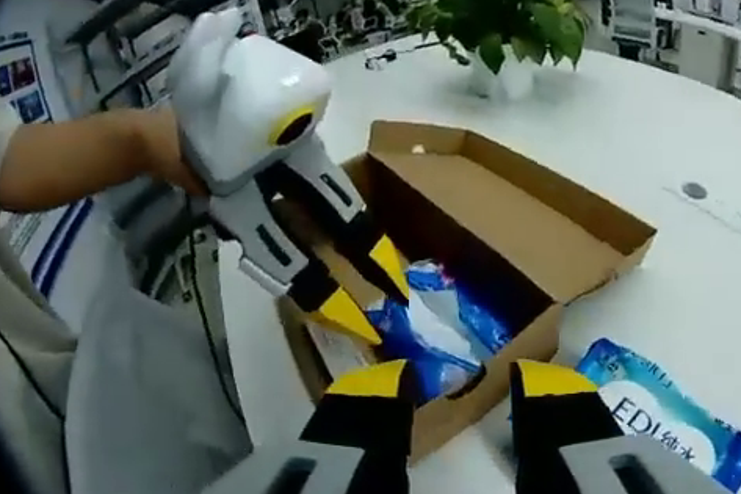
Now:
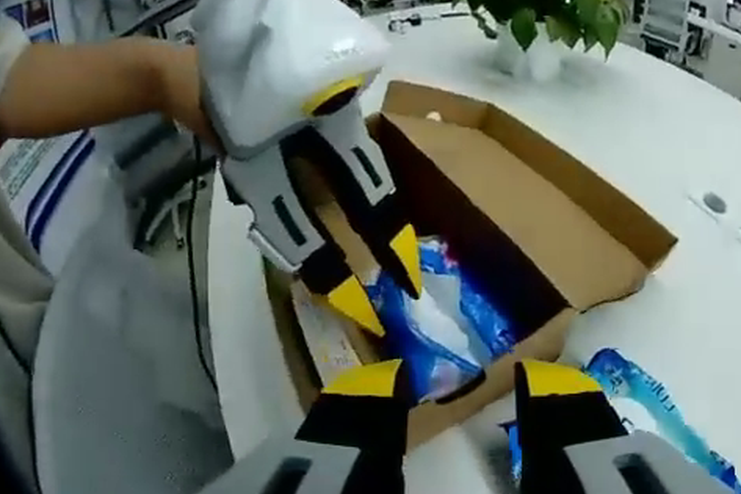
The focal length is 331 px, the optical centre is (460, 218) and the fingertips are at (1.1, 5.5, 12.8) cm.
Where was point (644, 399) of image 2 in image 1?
[641, 379]
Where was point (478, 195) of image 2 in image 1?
[466, 217]
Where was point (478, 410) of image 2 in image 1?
[489, 410]
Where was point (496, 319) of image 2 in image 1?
[495, 326]
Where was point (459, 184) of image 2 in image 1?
[446, 210]
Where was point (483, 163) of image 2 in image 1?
[468, 187]
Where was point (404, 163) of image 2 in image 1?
[394, 197]
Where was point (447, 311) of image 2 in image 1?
[448, 322]
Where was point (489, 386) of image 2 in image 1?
[491, 381]
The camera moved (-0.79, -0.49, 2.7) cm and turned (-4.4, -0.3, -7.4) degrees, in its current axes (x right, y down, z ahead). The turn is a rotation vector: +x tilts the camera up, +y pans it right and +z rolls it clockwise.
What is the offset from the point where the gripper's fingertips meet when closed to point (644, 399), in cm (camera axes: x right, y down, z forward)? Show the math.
Same point in image 1: (641, 379)
Lens distortion: too large to triangulate
Estimated depth: about 17.2 cm
Right of the camera: about 12.3 cm
Down from the camera: about 12.1 cm
Offset = (right, down, depth) - fingertips = (12.3, 12.1, 17.2) - (1.1, 5.5, 12.8) = (11.2, 6.6, 4.4) cm
Would the fingertips close on that exact spot? no
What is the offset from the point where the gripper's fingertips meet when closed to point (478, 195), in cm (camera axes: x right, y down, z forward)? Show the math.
Same point in image 1: (466, 217)
Lens distortion: too large to triangulate
Estimated depth: about 25.0 cm
Right of the camera = (x - centre x) * depth / focal length = (478 - 460) * 25.0 / 331 = 1.4 cm
Down from the camera = (y - centre y) * depth / focal length = (195 - 218) * 25.0 / 331 = -1.7 cm
Offset = (right, down, depth) - fingertips = (1.4, -1.7, 25.0) - (1.1, 5.5, 12.8) = (0.3, -7.2, 12.2) cm
Would the fingertips close on that exact spot? no
